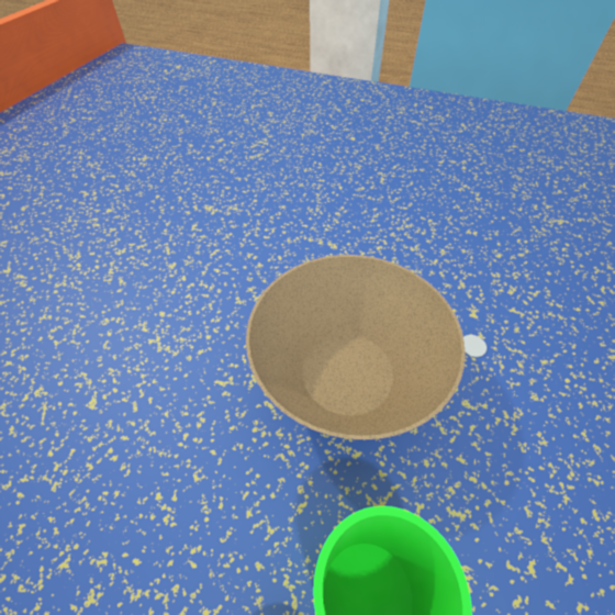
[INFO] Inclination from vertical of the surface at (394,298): 30°
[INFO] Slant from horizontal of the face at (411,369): 55°
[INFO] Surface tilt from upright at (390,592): 90°
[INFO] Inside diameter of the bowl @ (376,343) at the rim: 16.2 centimetres
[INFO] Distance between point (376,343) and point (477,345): 9.7 centimetres
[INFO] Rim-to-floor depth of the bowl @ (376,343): 6.6 centimetres
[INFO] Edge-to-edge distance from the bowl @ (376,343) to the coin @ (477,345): 5.9 centimetres
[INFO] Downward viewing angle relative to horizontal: 53°
